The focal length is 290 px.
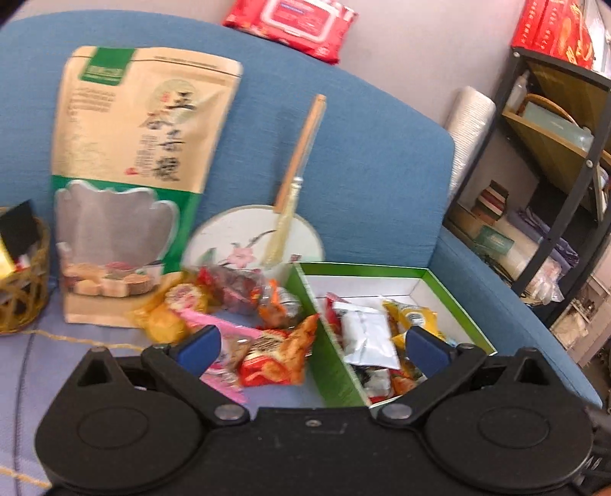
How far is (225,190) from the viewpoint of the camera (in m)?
0.31

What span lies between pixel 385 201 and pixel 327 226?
107 millimetres

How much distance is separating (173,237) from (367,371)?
9.97 inches

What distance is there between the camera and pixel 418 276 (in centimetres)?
50.5

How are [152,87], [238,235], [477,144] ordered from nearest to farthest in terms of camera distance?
[152,87] < [238,235] < [477,144]

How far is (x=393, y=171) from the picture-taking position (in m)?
0.42

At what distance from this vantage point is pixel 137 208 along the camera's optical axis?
0.724 ft

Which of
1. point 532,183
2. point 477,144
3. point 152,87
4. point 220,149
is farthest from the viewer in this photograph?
point 532,183

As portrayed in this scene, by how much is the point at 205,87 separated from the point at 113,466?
290mm

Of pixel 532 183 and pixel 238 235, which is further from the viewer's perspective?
pixel 532 183

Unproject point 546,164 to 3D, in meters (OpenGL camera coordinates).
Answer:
(0.706, 0.298, -0.614)

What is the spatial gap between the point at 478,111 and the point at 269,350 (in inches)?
22.47

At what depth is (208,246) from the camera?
0.32 metres

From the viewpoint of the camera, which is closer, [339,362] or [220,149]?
[339,362]

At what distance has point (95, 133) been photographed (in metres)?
0.18

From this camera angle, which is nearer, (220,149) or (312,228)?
(220,149)

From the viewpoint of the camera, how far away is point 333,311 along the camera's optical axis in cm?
37.4

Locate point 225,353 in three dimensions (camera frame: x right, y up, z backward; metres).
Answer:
(-0.084, -0.085, -0.247)

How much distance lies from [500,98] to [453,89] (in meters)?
0.14

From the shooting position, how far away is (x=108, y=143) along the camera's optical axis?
187 mm

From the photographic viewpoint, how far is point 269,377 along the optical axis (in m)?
0.27

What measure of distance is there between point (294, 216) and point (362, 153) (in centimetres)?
13.8

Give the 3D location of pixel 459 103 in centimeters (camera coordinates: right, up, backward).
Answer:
(30.0, 32.9, -46.8)
